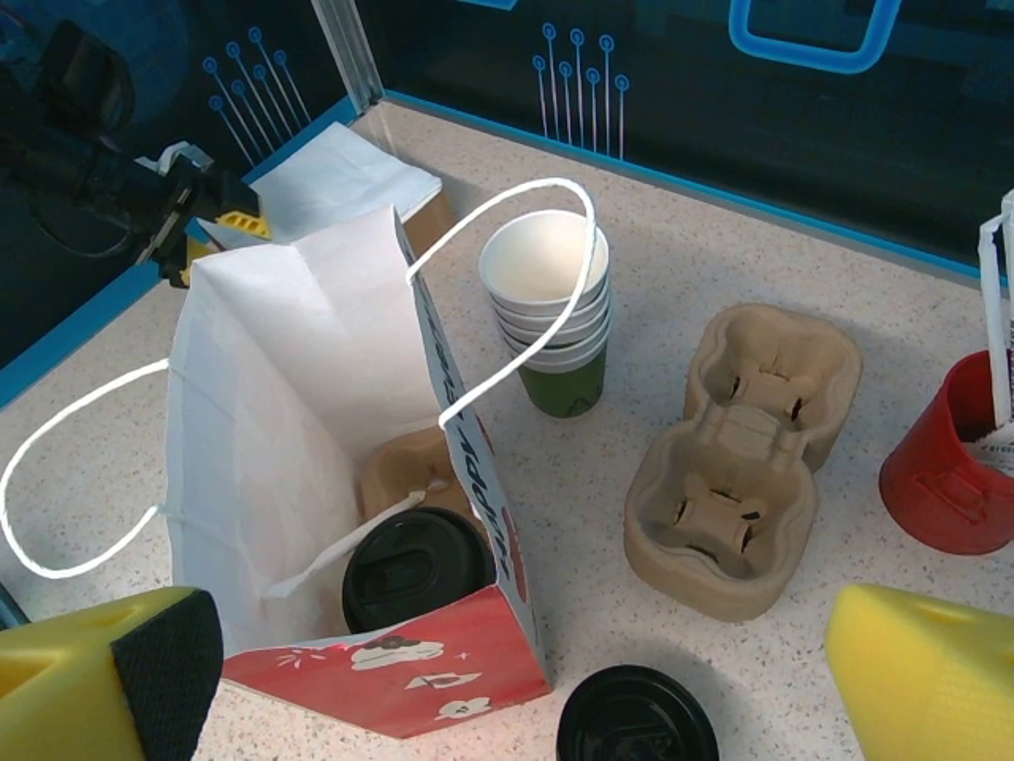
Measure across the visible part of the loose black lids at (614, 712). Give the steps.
Physical span ≈ 8.2 cm
Edge pixels: (563, 712), (704, 712)
Apparent span = 704 - 563 = 141 px
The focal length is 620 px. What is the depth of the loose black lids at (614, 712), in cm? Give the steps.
Distance = focal length · physical span / apparent span = 620 · 8.2 / 141 = 36.1 cm
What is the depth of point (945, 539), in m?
0.42
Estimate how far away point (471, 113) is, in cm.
84.4
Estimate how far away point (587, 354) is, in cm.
44.4
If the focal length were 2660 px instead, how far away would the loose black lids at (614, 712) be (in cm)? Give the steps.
Distance = focal length · physical span / apparent span = 2660 · 8.2 / 141 = 154.7 cm
